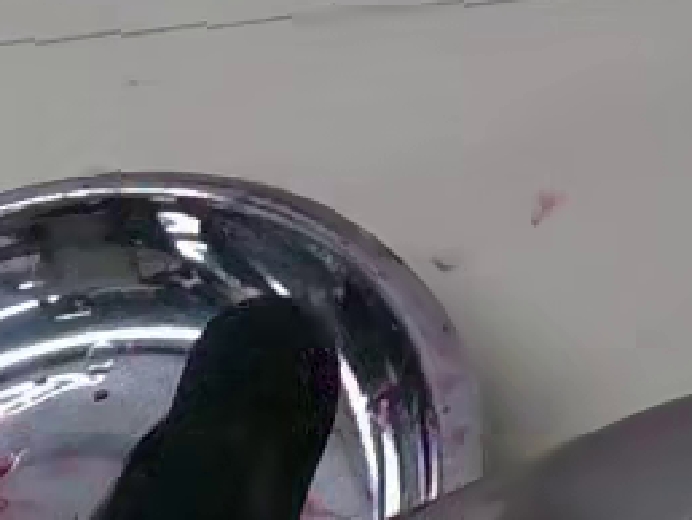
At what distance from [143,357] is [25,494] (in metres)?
0.030

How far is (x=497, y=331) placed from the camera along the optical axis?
180 millimetres

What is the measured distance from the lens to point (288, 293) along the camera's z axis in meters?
0.177

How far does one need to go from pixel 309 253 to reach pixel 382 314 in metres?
0.020

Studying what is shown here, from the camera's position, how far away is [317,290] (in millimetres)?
172

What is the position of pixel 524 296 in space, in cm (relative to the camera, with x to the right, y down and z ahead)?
(3.2, 0.6, 18.5)

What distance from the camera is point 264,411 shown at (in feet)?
0.292

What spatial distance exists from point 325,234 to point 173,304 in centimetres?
3.3

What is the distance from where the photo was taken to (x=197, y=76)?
0.877 ft

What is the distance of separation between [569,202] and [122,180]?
0.083m

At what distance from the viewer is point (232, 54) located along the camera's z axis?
271mm

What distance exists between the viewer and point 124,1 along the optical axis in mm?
305

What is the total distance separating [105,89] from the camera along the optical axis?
273 mm

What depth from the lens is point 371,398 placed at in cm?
15.7

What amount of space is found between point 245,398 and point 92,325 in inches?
4.38

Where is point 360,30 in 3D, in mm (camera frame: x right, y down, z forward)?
(4, -56, 264)

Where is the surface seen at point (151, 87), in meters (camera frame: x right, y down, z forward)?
(-0.047, -0.042, 0.269)
